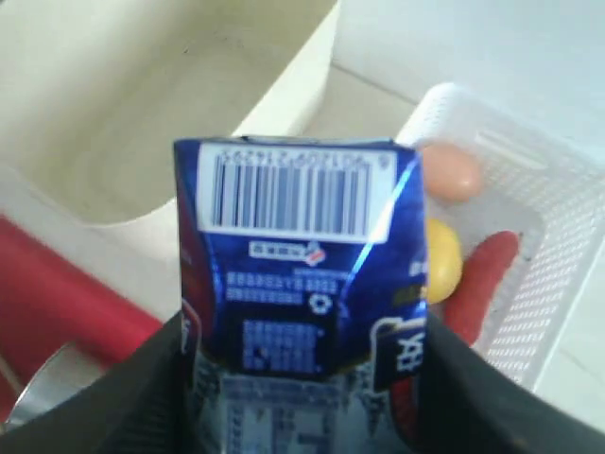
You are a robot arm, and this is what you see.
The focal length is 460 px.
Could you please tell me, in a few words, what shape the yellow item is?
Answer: Rounded, slightly oval
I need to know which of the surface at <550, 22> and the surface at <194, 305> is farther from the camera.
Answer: surface at <550, 22>
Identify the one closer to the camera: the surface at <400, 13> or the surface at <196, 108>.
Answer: surface at <400, 13>
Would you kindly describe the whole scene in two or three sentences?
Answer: A shiny blue package with a white barcode panel is close to the camera, with dark gripper parts at the bottom of the view. Behind it on the right is a white perforated basket holding a yellow item, a reddish-brown one and a long red one. An open, pale container sits at the upper left, with a red area and a metallic-looking object below it.
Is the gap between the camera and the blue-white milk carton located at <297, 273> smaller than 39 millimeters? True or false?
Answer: false
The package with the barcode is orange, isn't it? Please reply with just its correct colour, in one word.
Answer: Blue
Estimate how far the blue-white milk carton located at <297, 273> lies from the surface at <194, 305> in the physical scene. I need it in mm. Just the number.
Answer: 20
